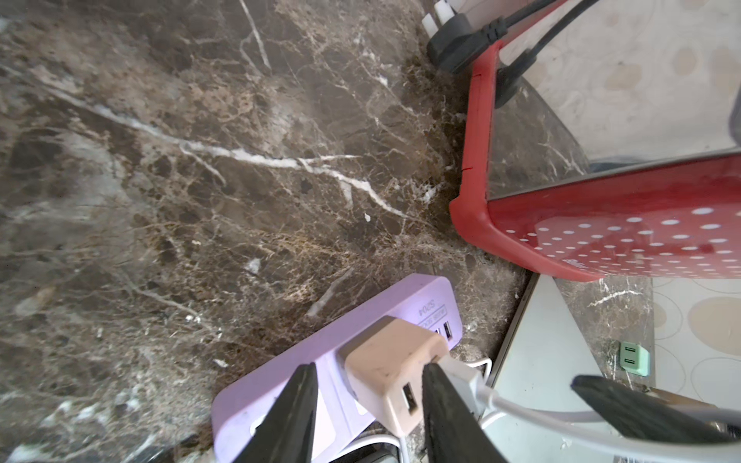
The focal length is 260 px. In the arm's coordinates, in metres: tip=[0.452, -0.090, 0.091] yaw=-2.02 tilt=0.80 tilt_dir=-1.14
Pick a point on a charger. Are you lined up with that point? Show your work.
Charger: at (390, 381)
Going straight down, the gripper lands at: (298, 331)
Gap right in the picture ≈ 0.014 m
Gap up in the picture ≈ -0.006 m
Picture right, in the arm's axes = (cos(yaw), sin(yaw)) = (cos(-2.02), sin(-2.02)) = (-0.434, -0.901)
Picture up, in the arm's axes = (-sin(yaw), cos(yaw)) = (0.901, -0.434)
Move = gap right × picture right + gap up × picture up = 0.014 × (-0.434, -0.901) + (-0.006) × (0.901, -0.434) = (-0.011, -0.010) m
Target = tip + move = (0.452, -0.090) + (-0.011, -0.010) = (0.441, -0.100) m
Distance to move = √((-0.011)² + (-0.010)²) = 0.015 m
Lined up (within 0.02 m)? 0.015 < 0.02, so yes
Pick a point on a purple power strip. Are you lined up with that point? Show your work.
Purple power strip: at (381, 305)
Going straight down, the gripper lands at: (298, 331)
Gap right in the picture ≈ 0.048 m
Gap up in the picture ≈ 0.013 m
Picture right, in the arm's axes = (cos(yaw), sin(yaw)) = (cos(-2.02), sin(-2.02)) = (-0.434, -0.901)
Picture up, in the arm's axes = (-sin(yaw), cos(yaw)) = (0.901, -0.434)
Move = gap right × picture right + gap up × picture up = 0.048 × (-0.434, -0.901) + 0.013 × (0.901, -0.434) = (-0.009, -0.049) m
Target = tip + move = (0.452, -0.090) + (-0.009, -0.049) = (0.443, -0.139) m
Distance to move = √((-0.009)² + (-0.049)²) = 0.050 m
Lined up (within 0.02 m)? 0.050 ≥ 0.02, so no
